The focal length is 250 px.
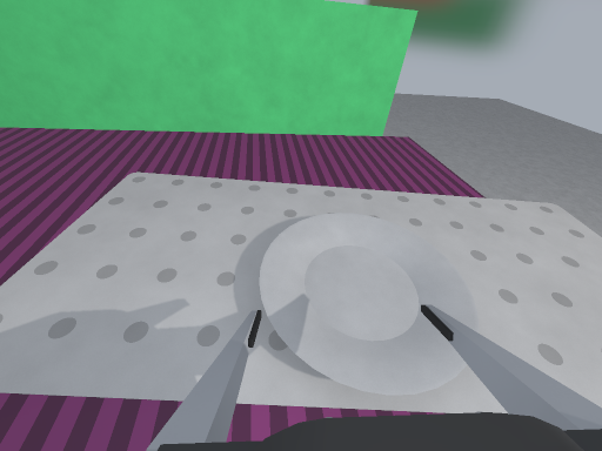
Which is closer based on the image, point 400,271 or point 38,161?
point 400,271

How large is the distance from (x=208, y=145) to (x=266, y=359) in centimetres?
37.1

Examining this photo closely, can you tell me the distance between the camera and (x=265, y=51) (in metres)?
0.517

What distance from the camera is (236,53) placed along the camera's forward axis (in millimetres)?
513

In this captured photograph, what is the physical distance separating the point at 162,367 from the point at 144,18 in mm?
595

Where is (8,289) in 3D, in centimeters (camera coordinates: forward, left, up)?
(19.3, 22.5, -4.9)

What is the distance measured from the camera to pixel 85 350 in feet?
0.536

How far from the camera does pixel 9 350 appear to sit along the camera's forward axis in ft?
0.525

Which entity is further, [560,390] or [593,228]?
[593,228]

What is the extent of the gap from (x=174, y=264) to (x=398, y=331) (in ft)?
0.636

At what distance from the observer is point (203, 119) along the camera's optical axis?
1.917 ft

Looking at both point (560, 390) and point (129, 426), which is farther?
point (129, 426)

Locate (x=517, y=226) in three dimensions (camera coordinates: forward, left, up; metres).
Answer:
(0.309, -0.269, -0.001)

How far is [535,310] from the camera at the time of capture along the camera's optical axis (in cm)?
21.4

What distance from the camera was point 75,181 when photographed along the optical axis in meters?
0.313

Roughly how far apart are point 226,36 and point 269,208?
41.8cm

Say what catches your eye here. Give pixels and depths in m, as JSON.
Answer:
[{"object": "plate", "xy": [365, 302], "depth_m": 0.203}]

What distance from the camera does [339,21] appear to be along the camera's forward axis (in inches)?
19.83
